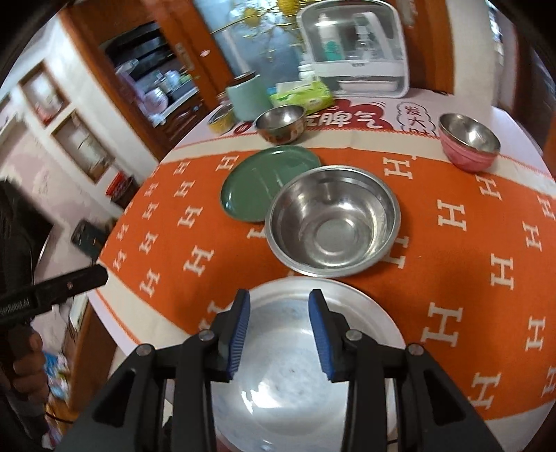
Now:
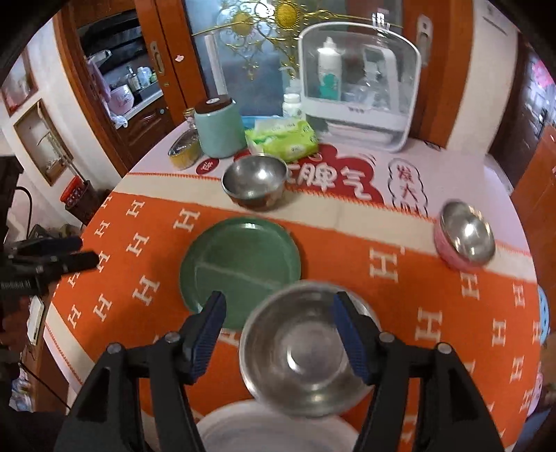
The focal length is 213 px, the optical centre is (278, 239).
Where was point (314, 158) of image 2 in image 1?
[331, 109]
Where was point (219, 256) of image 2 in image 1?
[254, 176]
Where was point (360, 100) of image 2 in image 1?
[360, 57]
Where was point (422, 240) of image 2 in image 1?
[433, 151]
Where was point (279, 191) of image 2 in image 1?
[301, 124]
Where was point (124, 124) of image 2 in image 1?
[161, 122]
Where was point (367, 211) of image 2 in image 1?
[379, 134]
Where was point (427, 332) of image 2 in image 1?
[451, 220]
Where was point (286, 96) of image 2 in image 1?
[300, 66]
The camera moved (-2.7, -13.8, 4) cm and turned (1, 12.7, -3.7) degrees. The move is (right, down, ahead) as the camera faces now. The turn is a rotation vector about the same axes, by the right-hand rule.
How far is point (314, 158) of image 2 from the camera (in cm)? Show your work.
Match in image 1: (331, 109)
Lens distortion: too large to triangulate
Depth ≈ 43.8 cm
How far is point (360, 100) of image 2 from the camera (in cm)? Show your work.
Match in image 1: (360, 57)
Lens distortion: too large to triangulate
Depth ≈ 36.5 cm
